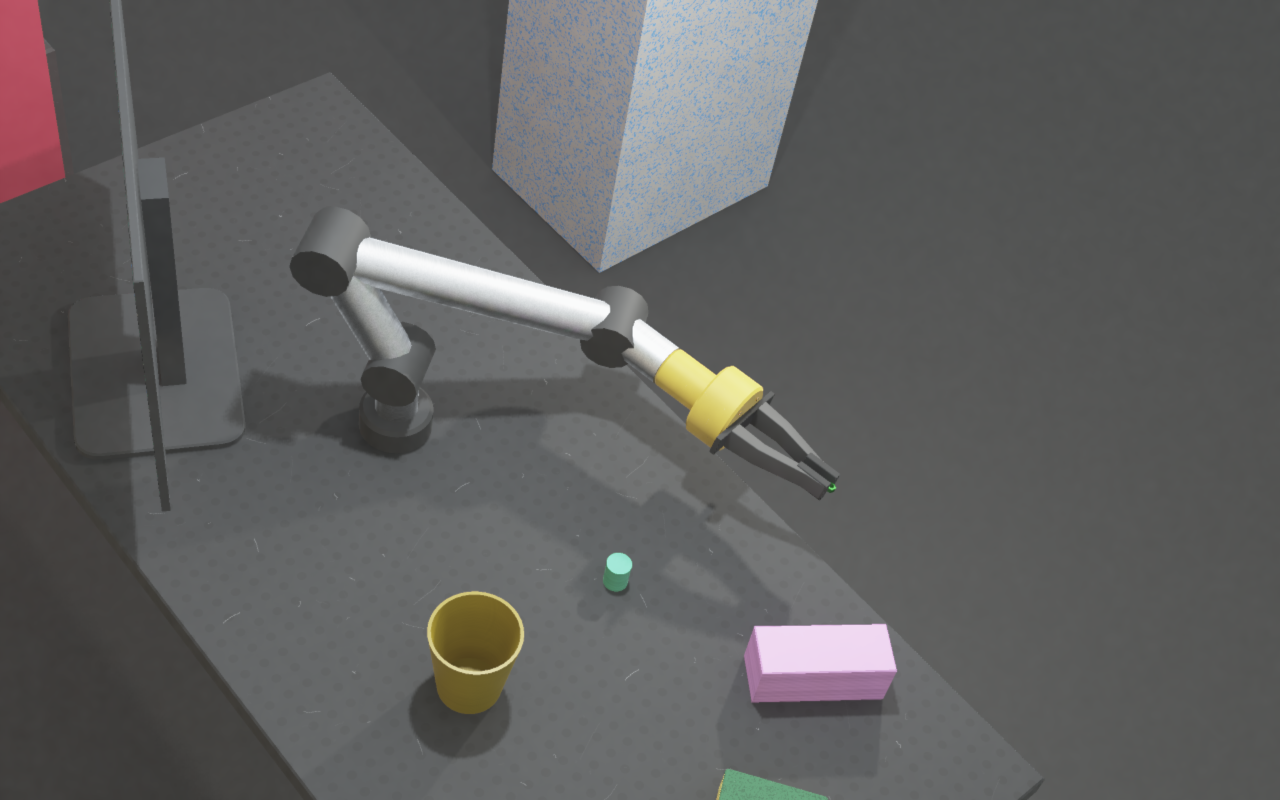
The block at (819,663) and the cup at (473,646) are 1 ft apart.
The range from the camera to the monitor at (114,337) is 6 ft.
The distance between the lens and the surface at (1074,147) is 11 ft.
